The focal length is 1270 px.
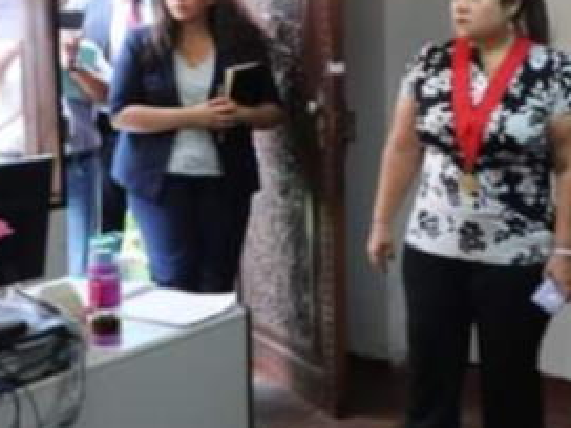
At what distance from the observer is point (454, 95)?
289 centimetres

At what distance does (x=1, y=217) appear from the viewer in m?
2.21

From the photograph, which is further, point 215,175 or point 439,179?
point 215,175

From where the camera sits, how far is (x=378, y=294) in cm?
459

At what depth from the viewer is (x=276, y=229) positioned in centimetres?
433

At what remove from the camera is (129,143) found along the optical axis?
378 centimetres

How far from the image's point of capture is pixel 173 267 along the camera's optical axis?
3.78 m

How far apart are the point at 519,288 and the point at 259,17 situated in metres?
1.71

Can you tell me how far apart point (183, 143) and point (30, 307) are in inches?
51.9

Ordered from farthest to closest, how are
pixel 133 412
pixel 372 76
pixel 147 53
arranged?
pixel 372 76, pixel 147 53, pixel 133 412

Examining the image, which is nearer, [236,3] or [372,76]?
[236,3]

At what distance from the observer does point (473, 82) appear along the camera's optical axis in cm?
288

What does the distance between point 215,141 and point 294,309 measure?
2.61ft

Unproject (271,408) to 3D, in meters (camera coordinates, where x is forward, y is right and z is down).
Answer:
(4.17, -0.05, 0.64)

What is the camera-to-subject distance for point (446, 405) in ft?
10.2

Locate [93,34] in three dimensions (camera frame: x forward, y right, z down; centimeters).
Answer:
(427, -65, -61)

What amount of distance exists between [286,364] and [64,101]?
45.8 inches

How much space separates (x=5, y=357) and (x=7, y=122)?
4.91 feet

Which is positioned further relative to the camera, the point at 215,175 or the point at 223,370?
the point at 215,175

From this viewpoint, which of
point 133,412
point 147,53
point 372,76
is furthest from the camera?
point 372,76

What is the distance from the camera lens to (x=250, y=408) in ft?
9.43

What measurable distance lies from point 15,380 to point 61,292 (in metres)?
0.40

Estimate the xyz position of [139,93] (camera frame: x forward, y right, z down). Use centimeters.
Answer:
(374, -43, -36)
